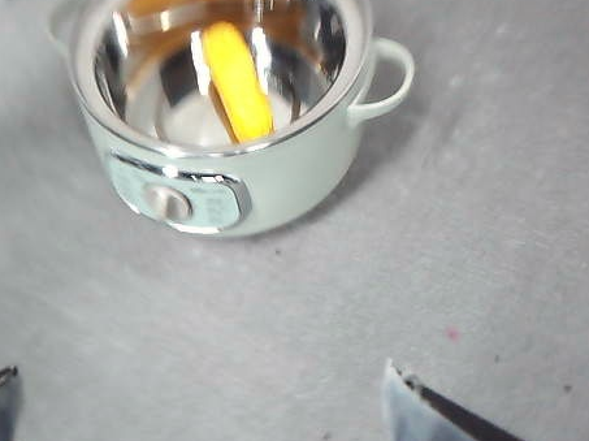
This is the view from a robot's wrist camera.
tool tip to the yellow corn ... 0.425 m.
